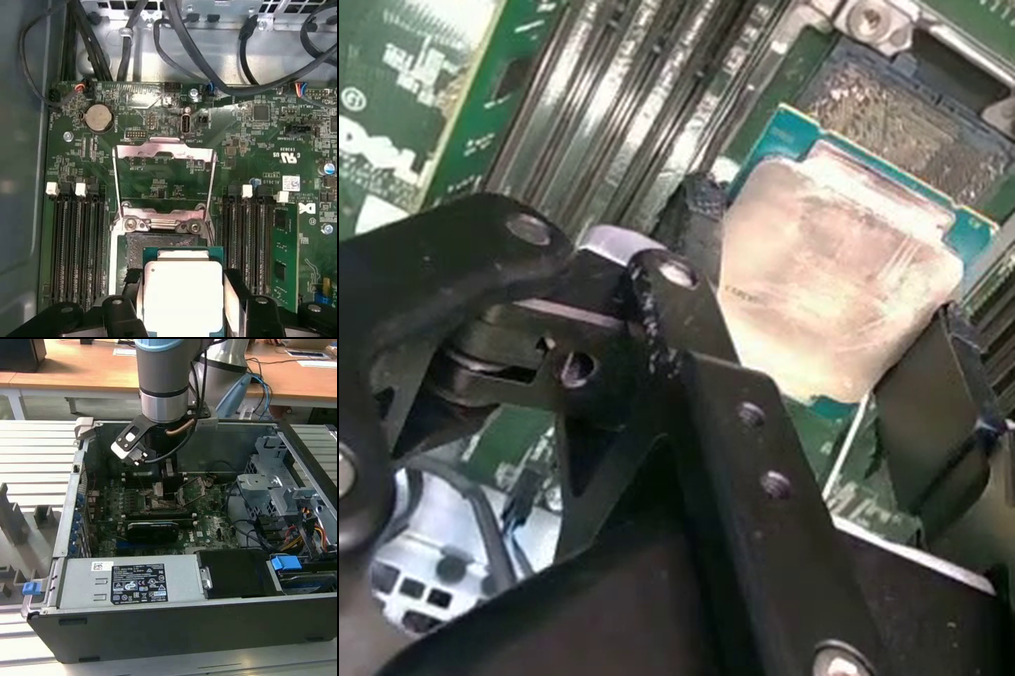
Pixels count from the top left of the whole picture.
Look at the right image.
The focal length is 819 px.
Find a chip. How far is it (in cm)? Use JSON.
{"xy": [841, 265], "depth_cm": 14.1}
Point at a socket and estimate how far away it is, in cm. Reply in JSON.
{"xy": [913, 107], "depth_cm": 17.7}
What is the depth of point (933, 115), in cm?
17.8
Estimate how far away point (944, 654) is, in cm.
7.9
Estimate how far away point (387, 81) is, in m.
0.179
